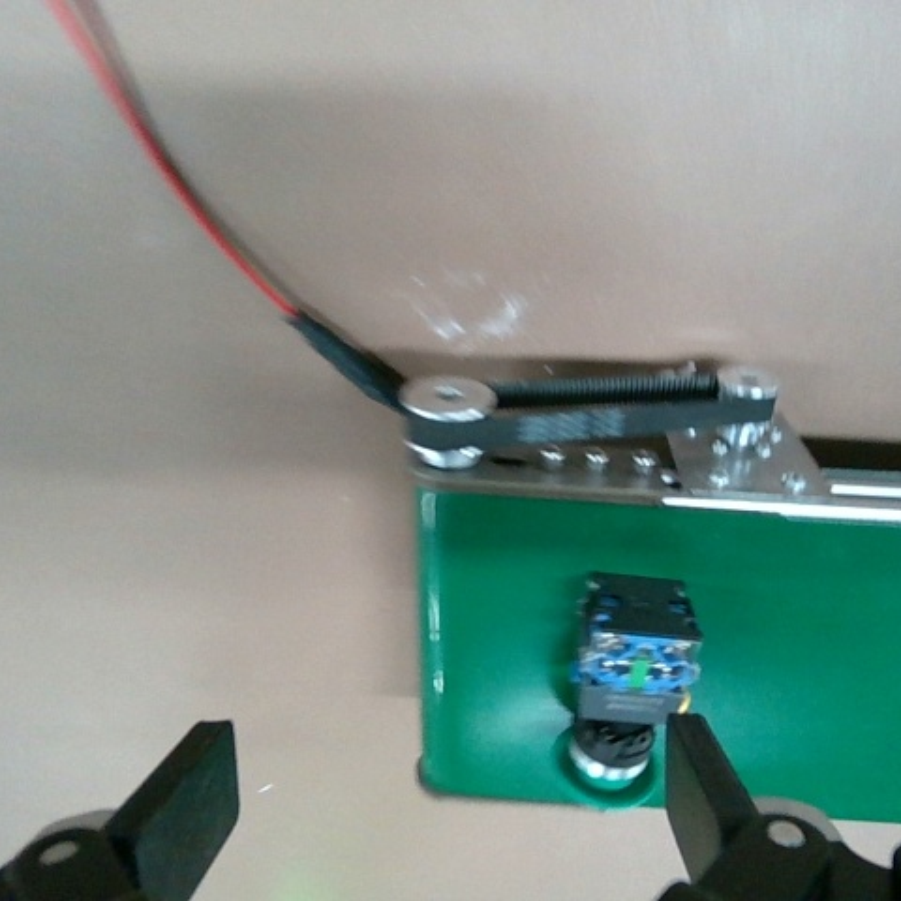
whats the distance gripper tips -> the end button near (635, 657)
85 millimetres

